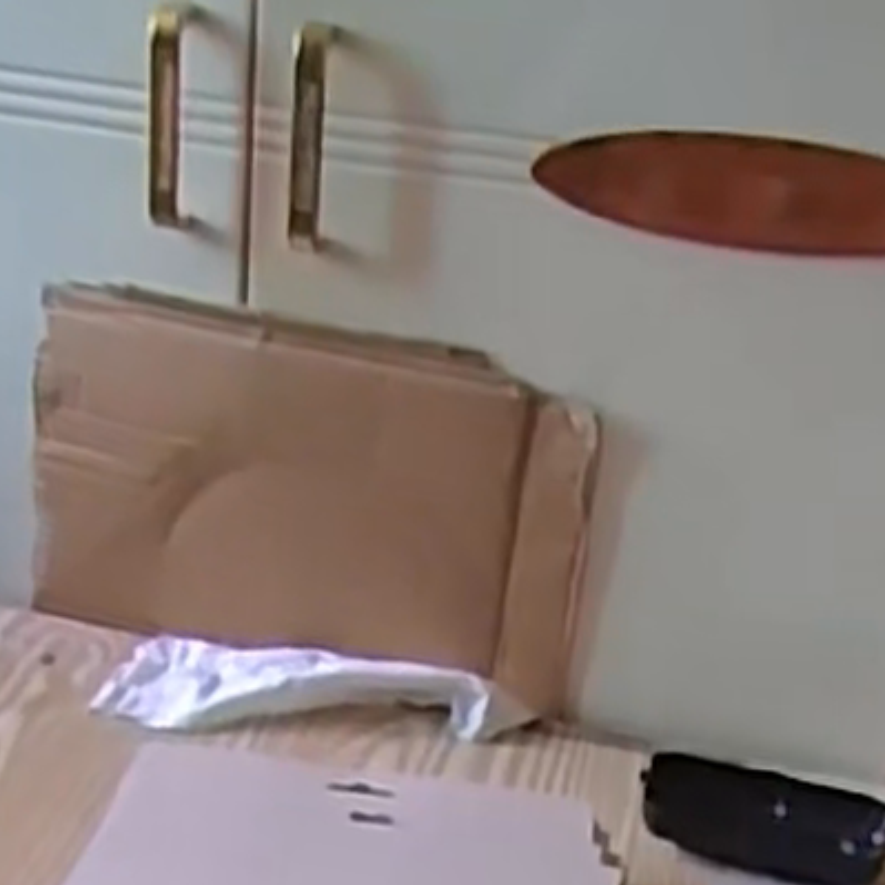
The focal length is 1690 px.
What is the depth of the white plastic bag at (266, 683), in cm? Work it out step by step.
Edge pixels: (108, 677), (489, 708)
Physical size ≈ 18.5 cm
Size in the image = sqrt((489 - 108)^2 + (708 - 677)^2) = 382 px
Distance from the camera = focal length * physical size / size in the image = 1690 * 18.5 / 382 = 81.8 cm
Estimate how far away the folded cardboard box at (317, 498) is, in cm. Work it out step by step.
Edge pixels: (33, 444), (586, 548)
Physical size ≈ 27.2 cm
Size in the image = sqrt((586 - 33)^2 + (548 - 444)^2) = 563 px
Distance from the camera = focal length * physical size / size in the image = 1690 * 27.2 / 563 = 81.6 cm
